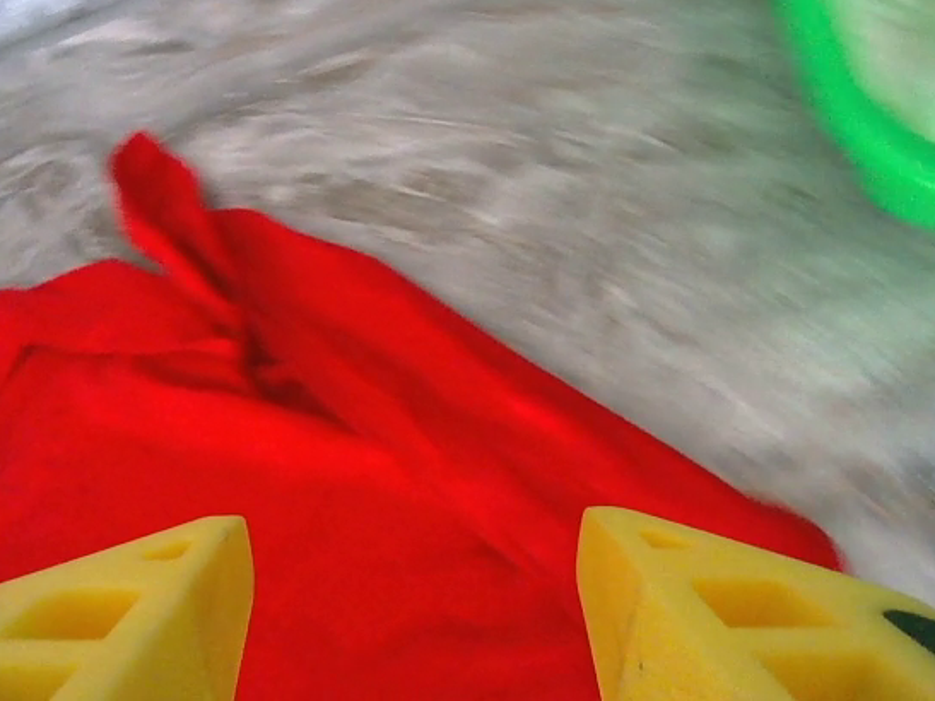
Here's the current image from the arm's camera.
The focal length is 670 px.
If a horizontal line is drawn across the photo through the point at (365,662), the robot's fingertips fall above it.
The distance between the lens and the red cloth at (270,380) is 34.5 cm.
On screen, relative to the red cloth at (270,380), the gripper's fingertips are lower.
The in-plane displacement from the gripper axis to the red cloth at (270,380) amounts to 7.1 cm left and 11.6 cm down.
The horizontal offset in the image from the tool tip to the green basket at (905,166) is 14.7 cm right.
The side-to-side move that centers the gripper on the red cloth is 7.1 cm left.
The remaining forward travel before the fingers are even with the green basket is 12.3 cm.
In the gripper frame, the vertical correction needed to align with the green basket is 2.2 cm up.
